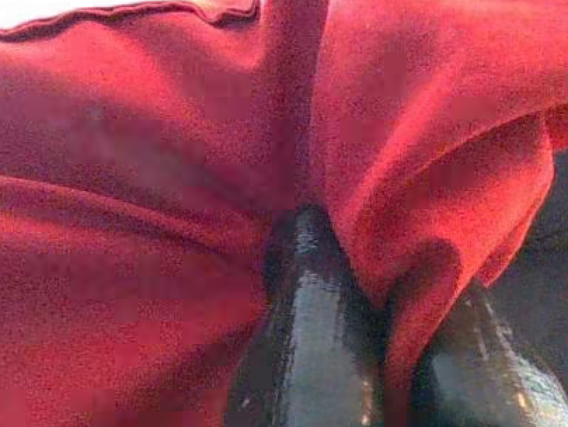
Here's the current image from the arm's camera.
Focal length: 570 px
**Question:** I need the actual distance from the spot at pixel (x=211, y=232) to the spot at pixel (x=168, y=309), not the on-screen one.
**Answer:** 0.6 inches

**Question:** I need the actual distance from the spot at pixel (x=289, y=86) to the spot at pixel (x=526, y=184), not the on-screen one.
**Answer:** 1.7 inches

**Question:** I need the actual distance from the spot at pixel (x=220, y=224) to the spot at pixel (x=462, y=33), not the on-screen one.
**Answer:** 2.2 inches

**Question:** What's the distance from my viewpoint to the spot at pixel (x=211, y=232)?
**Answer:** 4.2 inches

